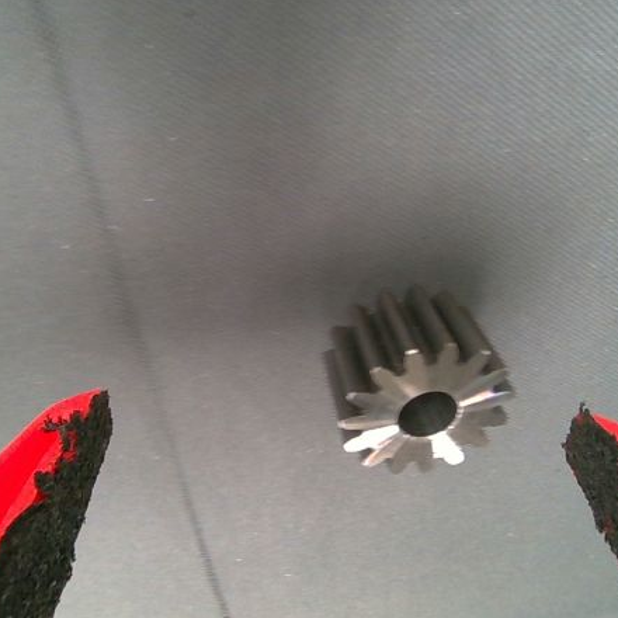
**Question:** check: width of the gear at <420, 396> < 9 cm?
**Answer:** Yes.

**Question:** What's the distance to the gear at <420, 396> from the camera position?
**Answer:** I'd say 137 mm.

